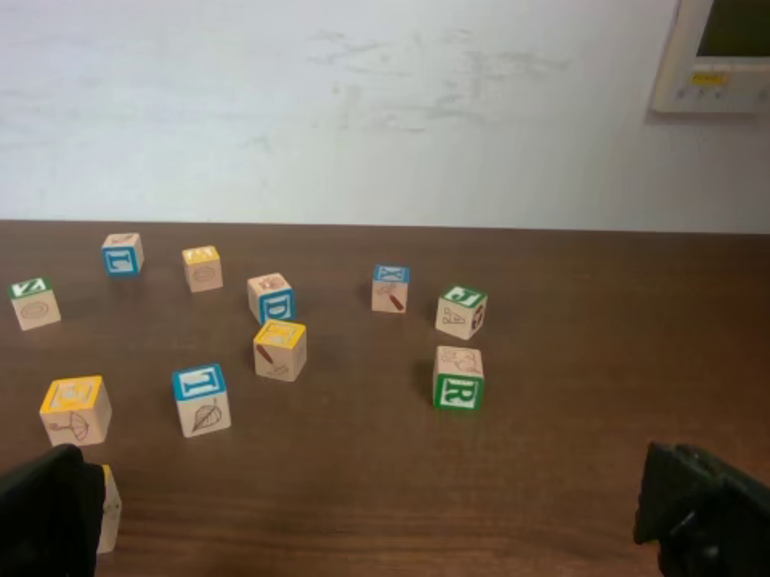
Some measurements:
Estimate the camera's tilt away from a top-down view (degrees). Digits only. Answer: 60
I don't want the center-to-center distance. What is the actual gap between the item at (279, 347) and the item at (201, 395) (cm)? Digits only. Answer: 3.5
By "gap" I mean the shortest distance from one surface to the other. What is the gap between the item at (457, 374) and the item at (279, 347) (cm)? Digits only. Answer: 9.4
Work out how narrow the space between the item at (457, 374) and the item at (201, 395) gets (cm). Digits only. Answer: 13.5
